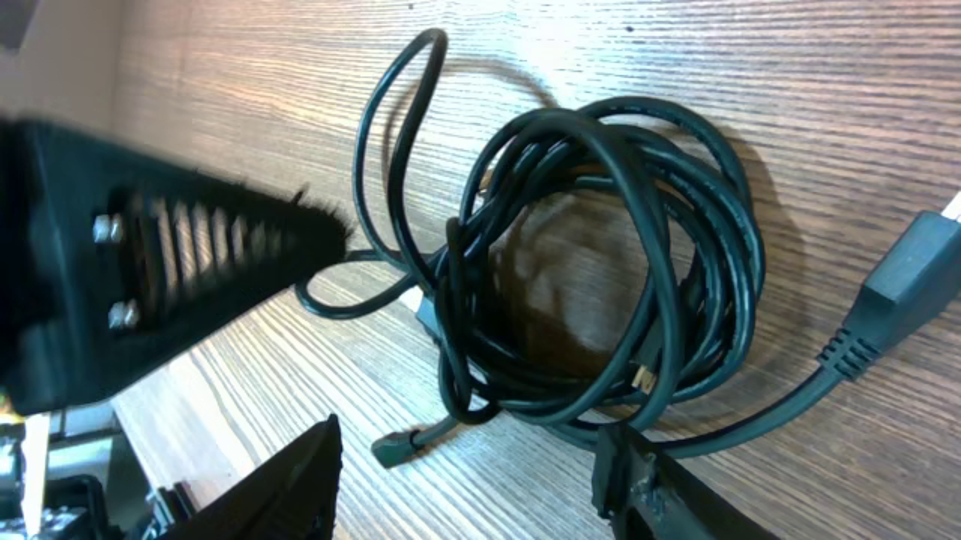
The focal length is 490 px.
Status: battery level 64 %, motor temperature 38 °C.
Question: As viewed from the wrist camera, by how much is the grey plug located at (901, 285) above or below the gripper's line, in inches? A rough figure will do.
Answer: up: 1 inch

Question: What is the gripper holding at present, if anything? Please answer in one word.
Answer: Nothing

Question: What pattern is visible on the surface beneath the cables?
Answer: Streaked wood grain

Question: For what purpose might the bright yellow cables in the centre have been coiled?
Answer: The coiled cables are black rather than bright yellow, and their purpose cannot be determined from the photo.

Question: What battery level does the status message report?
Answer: 64 %

Question: what sideways move puts the gripper in line with the grey plug located at (901, 285), in inches? A rough figure will do.
Answer: right: 4 inches

